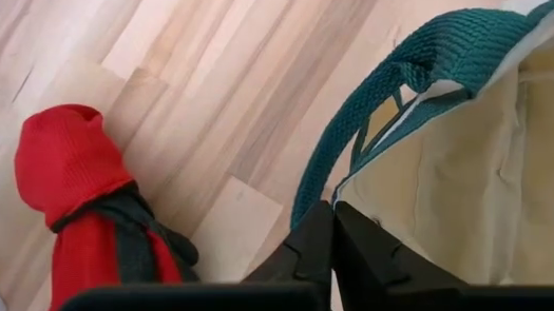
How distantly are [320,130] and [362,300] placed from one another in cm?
16.5

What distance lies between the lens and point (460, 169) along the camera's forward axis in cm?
20.5

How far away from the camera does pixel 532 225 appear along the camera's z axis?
20.4 centimetres

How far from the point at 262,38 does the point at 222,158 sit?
0.086 meters

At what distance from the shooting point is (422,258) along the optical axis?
2.59 inches

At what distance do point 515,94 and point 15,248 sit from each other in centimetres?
33.5

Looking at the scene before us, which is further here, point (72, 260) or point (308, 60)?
point (308, 60)

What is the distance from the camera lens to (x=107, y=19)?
0.800 ft

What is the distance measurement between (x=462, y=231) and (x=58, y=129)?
0.789 feet

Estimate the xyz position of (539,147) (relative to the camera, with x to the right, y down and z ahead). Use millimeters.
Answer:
(166, -5, 203)

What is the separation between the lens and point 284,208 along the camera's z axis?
22.6 centimetres

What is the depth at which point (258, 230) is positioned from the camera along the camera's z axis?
22.6 cm

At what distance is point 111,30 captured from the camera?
243 millimetres

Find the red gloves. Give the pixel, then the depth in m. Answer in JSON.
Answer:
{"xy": [67, 178], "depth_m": 0.182}

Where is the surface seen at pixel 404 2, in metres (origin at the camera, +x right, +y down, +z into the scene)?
(0.088, -0.105, 0.230)

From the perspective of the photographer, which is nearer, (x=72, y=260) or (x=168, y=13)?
(x=72, y=260)

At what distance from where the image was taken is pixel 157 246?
0.186 metres
